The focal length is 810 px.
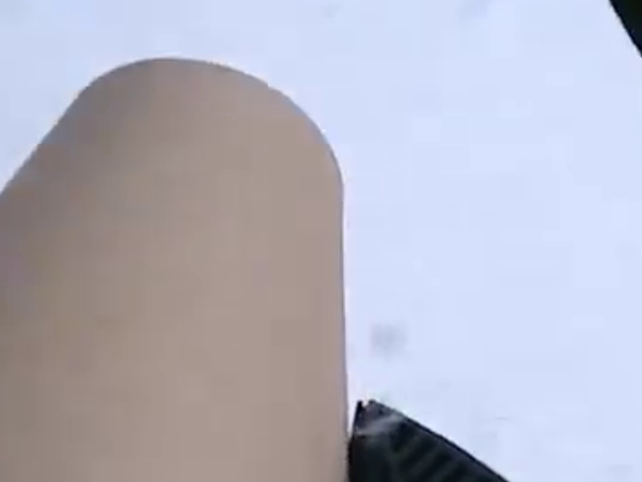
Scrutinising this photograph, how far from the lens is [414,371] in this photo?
0.296 meters

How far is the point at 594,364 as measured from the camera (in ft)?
1.067

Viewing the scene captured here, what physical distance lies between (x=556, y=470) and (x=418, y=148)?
0.142 metres

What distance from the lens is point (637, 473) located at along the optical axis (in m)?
0.311

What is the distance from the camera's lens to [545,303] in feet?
1.081

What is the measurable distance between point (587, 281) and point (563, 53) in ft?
0.397

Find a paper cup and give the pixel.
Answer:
(151,344)

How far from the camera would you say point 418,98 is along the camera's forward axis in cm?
35.0

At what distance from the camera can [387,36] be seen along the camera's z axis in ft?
1.171

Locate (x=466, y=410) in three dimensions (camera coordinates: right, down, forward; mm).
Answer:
(54, 64, 296)

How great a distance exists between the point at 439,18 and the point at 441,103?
45 millimetres

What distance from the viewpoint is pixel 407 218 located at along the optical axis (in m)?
0.324

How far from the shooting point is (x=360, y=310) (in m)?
0.301

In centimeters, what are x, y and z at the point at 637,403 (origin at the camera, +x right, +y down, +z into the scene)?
(13.2, 6.8, 32.4)

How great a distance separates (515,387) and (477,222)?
2.81 inches
